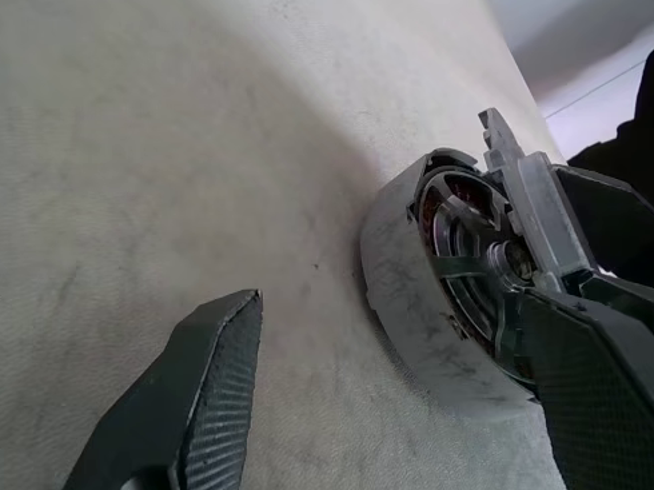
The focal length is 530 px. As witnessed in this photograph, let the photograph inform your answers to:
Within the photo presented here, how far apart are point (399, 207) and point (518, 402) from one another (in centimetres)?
6.3

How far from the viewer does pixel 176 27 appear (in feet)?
0.481

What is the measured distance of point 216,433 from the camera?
7.2cm

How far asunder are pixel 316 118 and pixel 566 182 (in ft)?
0.306

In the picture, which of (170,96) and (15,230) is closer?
(15,230)

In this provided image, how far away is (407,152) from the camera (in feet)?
0.766

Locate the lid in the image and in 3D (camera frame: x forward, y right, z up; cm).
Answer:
(522, 202), at (15.1, 5.7, 1.2)

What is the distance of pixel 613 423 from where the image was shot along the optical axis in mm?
68

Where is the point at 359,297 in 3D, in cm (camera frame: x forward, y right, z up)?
(15.1, 1.0, -1.5)

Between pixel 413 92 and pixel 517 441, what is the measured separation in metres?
0.179

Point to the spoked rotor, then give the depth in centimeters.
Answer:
(474, 257), 15.2 centimeters

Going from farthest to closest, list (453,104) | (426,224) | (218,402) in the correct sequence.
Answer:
(453,104), (426,224), (218,402)

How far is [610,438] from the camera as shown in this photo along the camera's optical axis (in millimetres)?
69

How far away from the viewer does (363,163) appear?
19.5cm

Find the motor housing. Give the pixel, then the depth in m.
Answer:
(406,305), 0.144 m

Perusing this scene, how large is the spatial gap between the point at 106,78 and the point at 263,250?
5.3 centimetres

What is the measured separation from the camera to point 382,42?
27.8 centimetres

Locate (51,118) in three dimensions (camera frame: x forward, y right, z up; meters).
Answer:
(0.102, -0.053, 0.024)

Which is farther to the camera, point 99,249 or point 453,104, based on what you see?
point 453,104

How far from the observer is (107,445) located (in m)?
0.063
